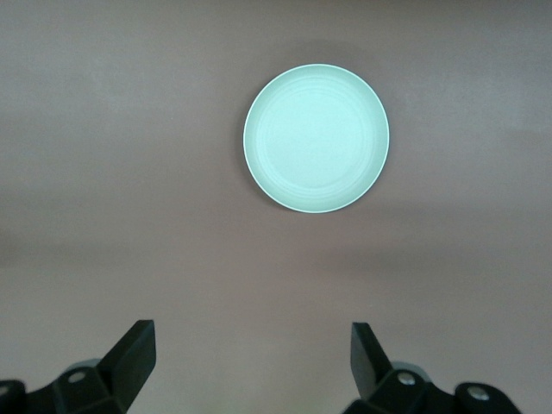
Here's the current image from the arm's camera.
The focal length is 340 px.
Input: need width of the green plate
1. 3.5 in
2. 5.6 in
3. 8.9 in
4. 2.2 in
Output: 3
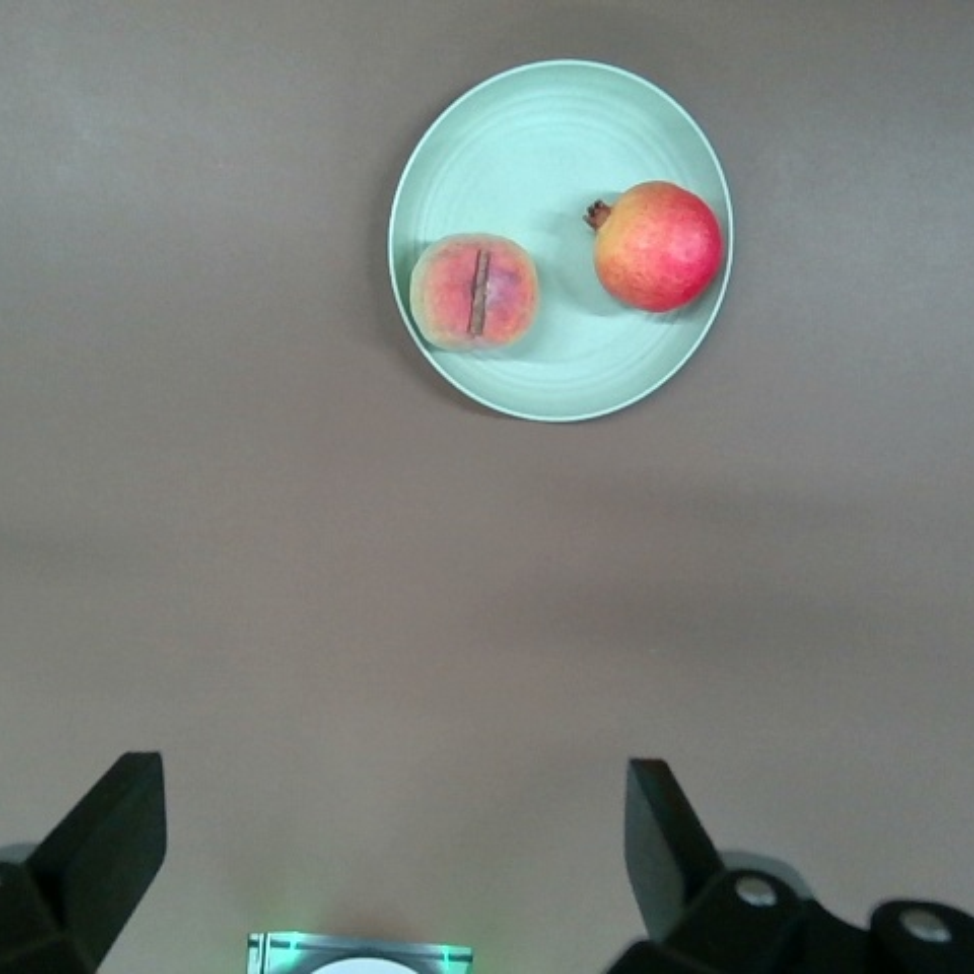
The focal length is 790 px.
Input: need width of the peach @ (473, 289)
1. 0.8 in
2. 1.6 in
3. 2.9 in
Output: 3
